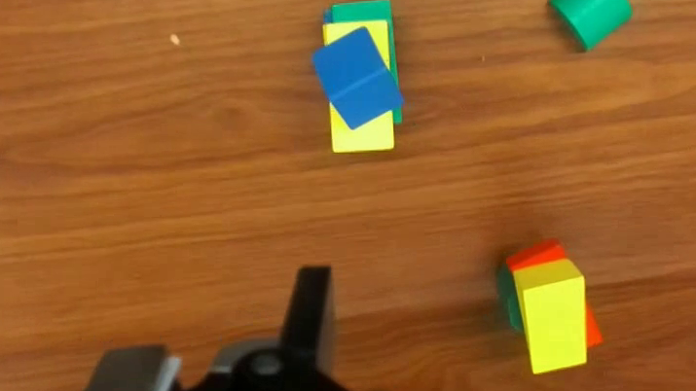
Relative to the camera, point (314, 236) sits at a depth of 43.5 cm.
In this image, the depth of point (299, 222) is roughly 43.2 cm.
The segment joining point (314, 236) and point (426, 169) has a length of 7.9 cm.
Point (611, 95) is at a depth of 40.3 cm.
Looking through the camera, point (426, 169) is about 42.0 cm away.
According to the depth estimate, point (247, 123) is 41.6 cm from the camera.
